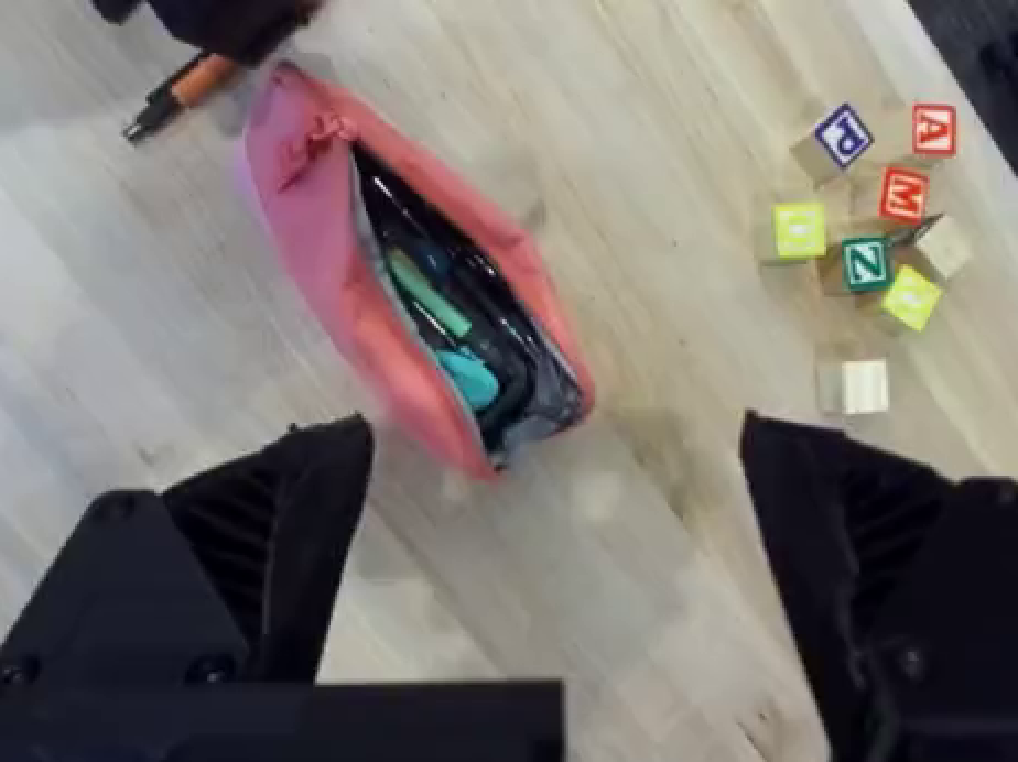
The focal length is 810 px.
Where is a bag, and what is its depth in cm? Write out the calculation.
Position in the image: (413, 265)
Edges: (264, 90), (551, 434)
Size in the image = sqrt((551 - 264)^2 + (434 - 90)^2) = 448 px
Actual size: about 21.6 cm
Depth = focal length * actual size / size in the image = 810 * 21.6 / 448 = 39.1 cm
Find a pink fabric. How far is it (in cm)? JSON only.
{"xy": [309, 120], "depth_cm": 35.2}
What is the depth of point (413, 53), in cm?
45.1
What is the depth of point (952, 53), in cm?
147.2
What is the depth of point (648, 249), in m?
0.48
